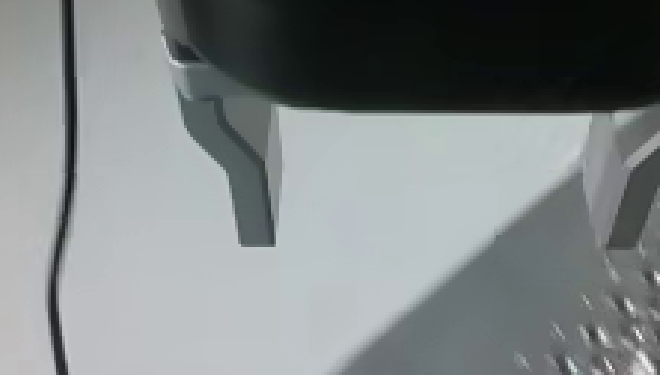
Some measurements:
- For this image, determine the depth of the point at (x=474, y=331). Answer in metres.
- Roughly 0.372 m from the viewpoint.
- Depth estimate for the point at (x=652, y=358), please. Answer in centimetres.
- Estimated at 36.0 cm.
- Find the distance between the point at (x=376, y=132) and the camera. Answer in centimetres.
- Looks like 46.6 cm.
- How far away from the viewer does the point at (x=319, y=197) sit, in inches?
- About 17.1 in.
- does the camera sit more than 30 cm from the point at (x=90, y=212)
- yes
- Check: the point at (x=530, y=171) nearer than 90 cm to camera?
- yes
